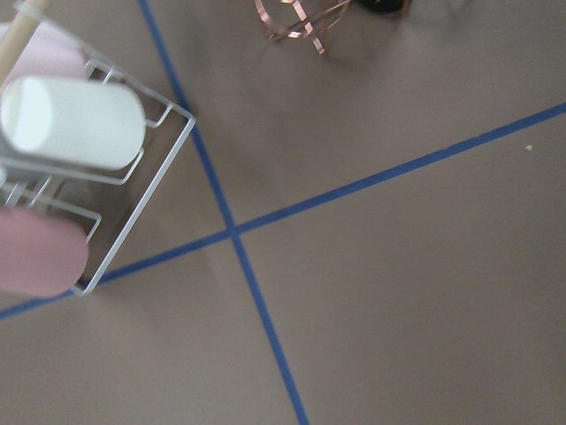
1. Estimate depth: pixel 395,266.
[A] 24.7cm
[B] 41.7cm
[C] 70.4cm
[B]
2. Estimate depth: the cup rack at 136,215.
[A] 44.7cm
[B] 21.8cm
[A]
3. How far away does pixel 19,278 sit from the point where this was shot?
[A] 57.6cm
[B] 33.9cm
[B]
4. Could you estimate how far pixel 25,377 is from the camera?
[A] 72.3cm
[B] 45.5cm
[B]
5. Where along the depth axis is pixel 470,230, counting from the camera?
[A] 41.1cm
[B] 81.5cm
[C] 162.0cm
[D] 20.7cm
[A]
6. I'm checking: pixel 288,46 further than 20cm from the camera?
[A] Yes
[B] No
[A]
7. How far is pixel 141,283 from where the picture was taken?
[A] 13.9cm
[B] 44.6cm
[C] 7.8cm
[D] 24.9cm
[B]
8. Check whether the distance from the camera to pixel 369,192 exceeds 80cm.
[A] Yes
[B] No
[B]
